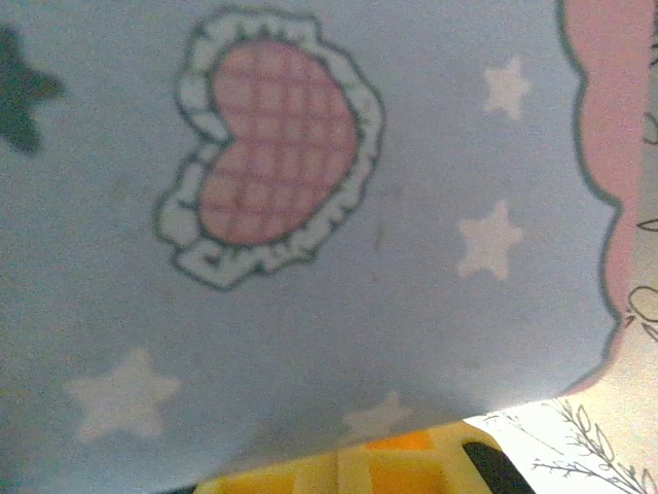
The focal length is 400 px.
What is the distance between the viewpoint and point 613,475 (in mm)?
73

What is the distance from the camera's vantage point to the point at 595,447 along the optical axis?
76 mm

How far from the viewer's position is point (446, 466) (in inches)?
2.28

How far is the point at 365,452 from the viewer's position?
60 millimetres

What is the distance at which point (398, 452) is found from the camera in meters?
0.06

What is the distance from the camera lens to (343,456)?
0.06 metres

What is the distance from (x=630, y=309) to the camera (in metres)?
0.06

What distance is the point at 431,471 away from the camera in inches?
2.32

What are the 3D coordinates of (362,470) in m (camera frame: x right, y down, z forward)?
(0.004, 0.032, 0.056)

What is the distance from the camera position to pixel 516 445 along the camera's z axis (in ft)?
0.33
